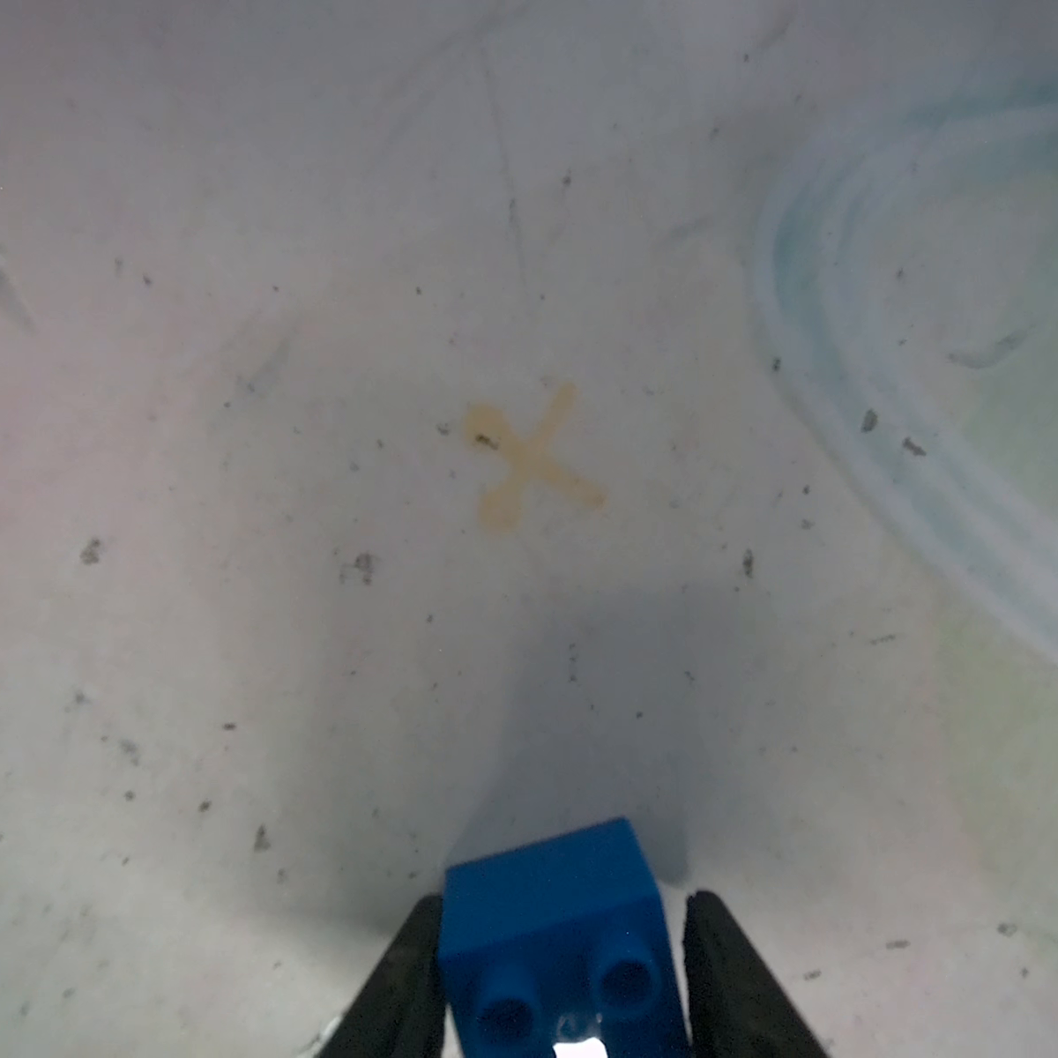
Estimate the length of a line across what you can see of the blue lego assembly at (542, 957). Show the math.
Real size: about 3.0 cm
Edge pixels: (441, 978), (667, 933)
Apparent size = sqrt((667 - 441)^2 + (978 - 933)^2) = 230 px
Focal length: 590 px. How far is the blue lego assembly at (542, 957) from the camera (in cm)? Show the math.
Depth = focal length * real size / apparent size = 590 * 3.0 / 230 = 7.7 cm
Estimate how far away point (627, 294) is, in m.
0.09
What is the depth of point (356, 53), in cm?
8.2
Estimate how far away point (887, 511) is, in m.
0.10
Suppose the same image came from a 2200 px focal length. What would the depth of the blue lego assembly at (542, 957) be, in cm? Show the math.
Depth = focal length * real size / apparent size = 2200 * 3.0 / 230 = 28.7 cm
